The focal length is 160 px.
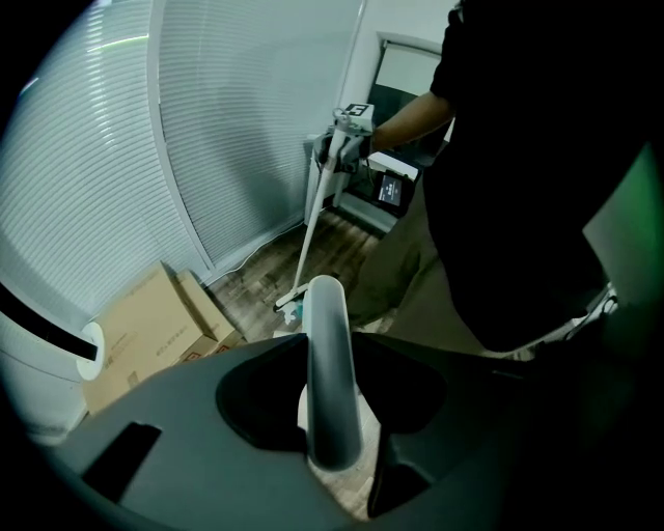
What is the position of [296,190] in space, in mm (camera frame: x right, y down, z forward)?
(-256, -554, 1102)

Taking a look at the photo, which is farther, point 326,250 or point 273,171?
point 326,250

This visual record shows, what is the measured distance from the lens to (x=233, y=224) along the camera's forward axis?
807mm

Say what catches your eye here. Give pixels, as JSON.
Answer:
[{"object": "broom shaft", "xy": [317, 206]}]

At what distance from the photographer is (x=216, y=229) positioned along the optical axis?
71.8 cm

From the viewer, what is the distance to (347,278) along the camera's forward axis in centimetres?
110.0

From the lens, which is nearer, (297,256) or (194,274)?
(194,274)

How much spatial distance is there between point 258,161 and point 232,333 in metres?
0.837

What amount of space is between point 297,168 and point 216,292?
96.8cm

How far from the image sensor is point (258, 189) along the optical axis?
2.673ft

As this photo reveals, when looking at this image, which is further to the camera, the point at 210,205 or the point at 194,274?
the point at 194,274

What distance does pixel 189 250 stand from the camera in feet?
2.054

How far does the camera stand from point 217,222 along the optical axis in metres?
0.701

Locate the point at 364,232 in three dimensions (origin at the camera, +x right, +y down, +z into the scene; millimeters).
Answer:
(331, -294, 1458)

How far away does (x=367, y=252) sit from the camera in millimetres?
1298

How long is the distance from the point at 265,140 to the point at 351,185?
1301 mm

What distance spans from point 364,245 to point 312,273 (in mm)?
557

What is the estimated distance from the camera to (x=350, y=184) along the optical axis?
1.731 metres
